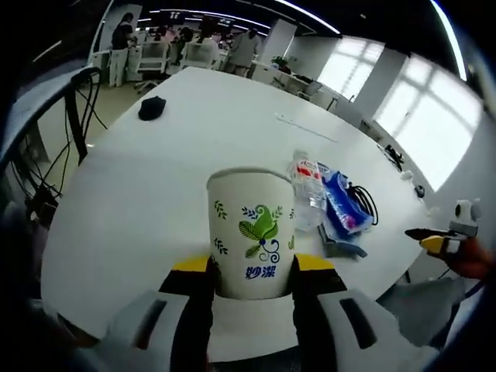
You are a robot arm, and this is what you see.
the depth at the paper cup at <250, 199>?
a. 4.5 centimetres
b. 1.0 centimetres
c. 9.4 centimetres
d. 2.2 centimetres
c.
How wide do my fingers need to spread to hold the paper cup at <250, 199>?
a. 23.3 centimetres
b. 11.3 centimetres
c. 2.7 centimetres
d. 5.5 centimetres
d.
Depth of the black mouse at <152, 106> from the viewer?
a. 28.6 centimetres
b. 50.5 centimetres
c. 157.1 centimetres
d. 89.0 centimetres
a.
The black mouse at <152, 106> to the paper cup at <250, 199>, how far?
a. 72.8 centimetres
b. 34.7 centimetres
b.
